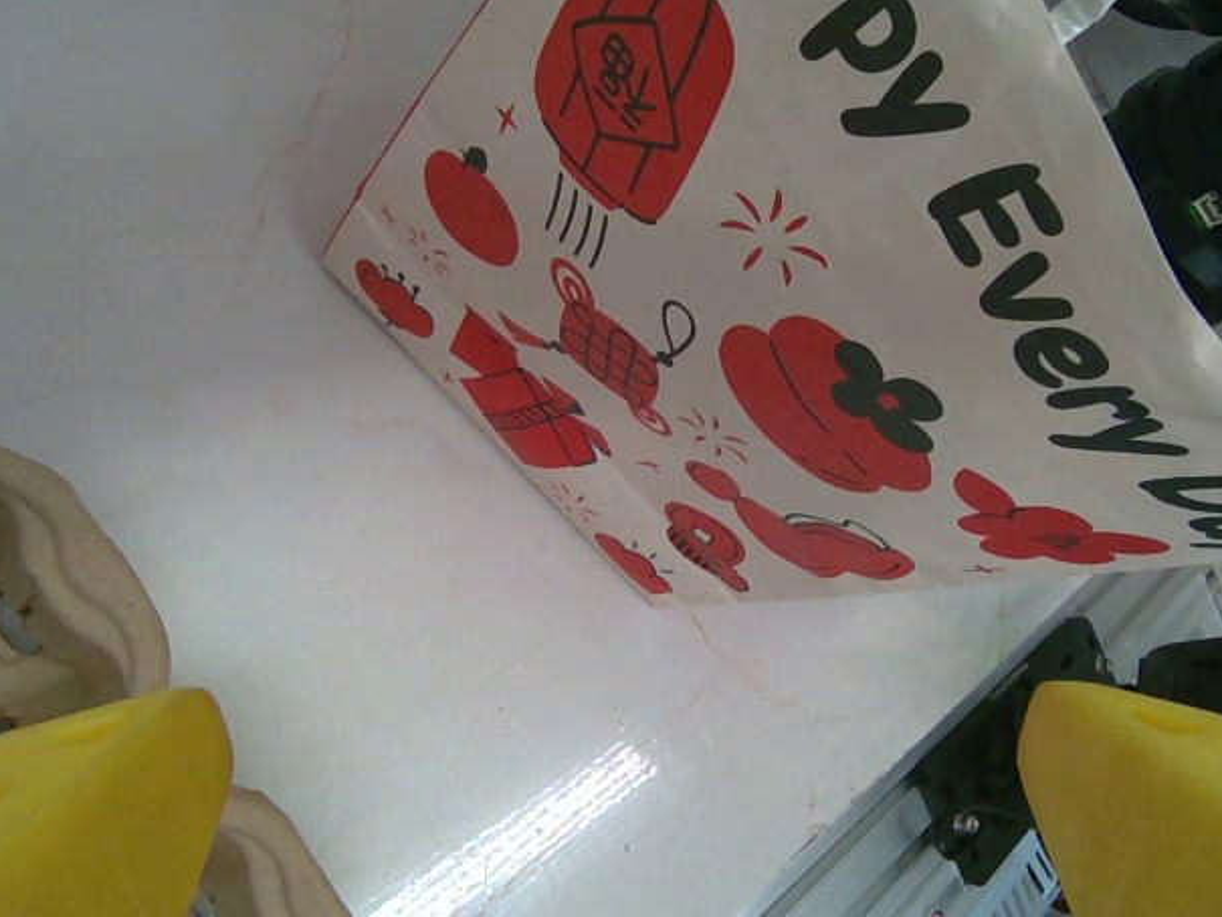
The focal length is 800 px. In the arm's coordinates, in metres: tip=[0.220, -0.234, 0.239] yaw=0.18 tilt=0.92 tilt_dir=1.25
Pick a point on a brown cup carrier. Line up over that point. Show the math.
Brown cup carrier: at (63, 633)
Where the gripper would land: (277, 708)
Offset right in the image ≈ -0.064 m
Offset up in the image ≈ 0.020 m
Image right, in the arm's axes = (cos(yaw), sin(yaw)) = (cos(0.18), sin(0.18)) = (0.984, 0.179)
Image up, in the arm's axes = (-sin(yaw), cos(yaw)) = (-0.179, 0.984)
Move = offset right × image right + offset up × image up = -0.064 × (0.984, 0.179) + 0.020 × (-0.179, 0.984) = (-0.067, 0.008) m
New position = tip + move = (0.220, -0.234) + (-0.067, 0.008) = (0.153, -0.226) m
Distance to move = √((-0.067)² + 0.008²) = 0.067 m
Already lined up (within 0.02 m)? 0.067 ≥ 0.02, so no
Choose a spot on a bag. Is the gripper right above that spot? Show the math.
Bag: at (766, 241)
Where the gripper would land: (277, 708)
Offset right in the image ≈ 0.053 m
Offset up in the image ≈ 0.095 m
Image right, in the arm's axes = (cos(yaw), sin(yaw)) = (cos(0.18), sin(0.18)) = (0.984, 0.179)
Image up, in the arm's axes = (-sin(yaw), cos(yaw)) = (-0.179, 0.984)
Move = offset right × image right + offset up × image up = 0.053 × (0.984, 0.179) + 0.095 × (-0.179, 0.984) = (0.035, 0.103) m
New position = tip + move = (0.220, -0.234) + (0.035, 0.103) = (0.255, -0.131) m
Distance to move = √(0.035² + 0.103²) = 0.109 m
Lined up (within 0.02 m)? 0.109 ≥ 0.02, so no
